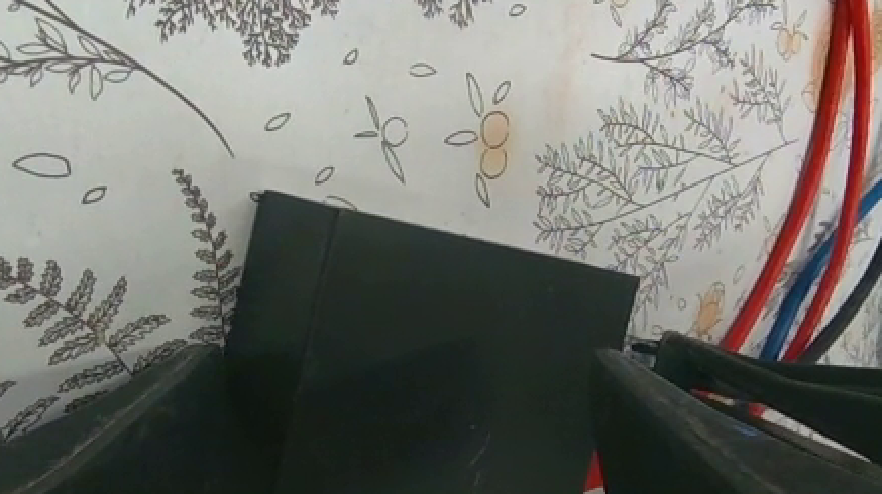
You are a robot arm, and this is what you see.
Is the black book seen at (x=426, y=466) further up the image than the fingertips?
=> No.
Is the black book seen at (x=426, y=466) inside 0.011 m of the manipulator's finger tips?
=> No.
